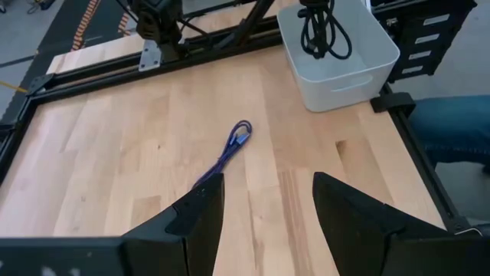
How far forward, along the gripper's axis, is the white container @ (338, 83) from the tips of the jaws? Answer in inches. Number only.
10.1
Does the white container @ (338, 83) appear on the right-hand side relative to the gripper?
Yes.
